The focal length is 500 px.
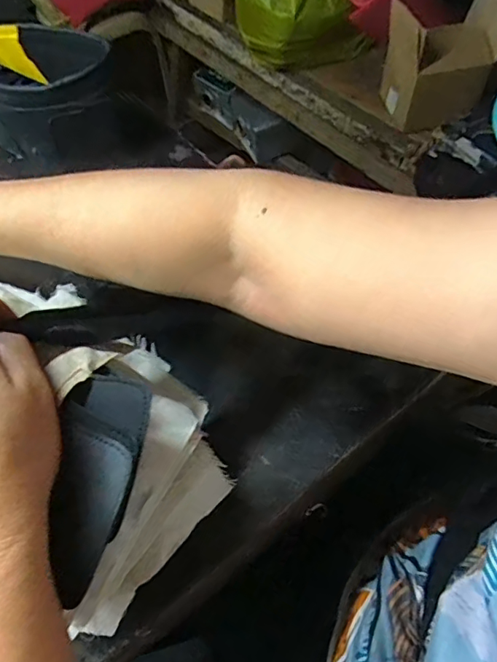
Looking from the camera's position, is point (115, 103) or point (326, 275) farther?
point (115, 103)

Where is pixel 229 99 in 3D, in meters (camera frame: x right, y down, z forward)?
(-0.052, -0.587, 1.324)

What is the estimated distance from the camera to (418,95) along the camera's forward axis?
93.8cm

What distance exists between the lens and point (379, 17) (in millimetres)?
972

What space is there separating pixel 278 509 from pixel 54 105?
423 mm

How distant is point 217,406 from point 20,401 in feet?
0.551

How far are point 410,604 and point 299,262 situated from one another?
0.867 feet

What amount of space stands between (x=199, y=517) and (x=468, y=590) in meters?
0.167

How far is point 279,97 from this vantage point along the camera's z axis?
1.110m

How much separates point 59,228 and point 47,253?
0.031 meters

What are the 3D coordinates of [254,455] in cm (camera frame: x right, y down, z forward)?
(0.4, 8.9, 34.6)

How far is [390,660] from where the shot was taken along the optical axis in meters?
0.325

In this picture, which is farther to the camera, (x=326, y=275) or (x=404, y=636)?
(x=404, y=636)

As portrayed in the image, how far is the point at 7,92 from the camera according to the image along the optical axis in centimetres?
48.7

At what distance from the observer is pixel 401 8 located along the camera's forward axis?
831 mm

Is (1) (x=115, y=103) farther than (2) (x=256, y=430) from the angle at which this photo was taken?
Yes

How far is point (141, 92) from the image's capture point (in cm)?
157.8

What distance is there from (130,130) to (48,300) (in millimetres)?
227

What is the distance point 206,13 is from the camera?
1.224 metres

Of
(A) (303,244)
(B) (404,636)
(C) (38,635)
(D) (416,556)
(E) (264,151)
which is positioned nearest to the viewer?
(C) (38,635)

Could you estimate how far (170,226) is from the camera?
27.0 centimetres

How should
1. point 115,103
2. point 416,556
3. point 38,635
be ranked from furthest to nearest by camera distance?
point 115,103
point 416,556
point 38,635

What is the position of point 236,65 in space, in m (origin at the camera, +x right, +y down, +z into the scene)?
(-0.030, -0.607, 1.203)
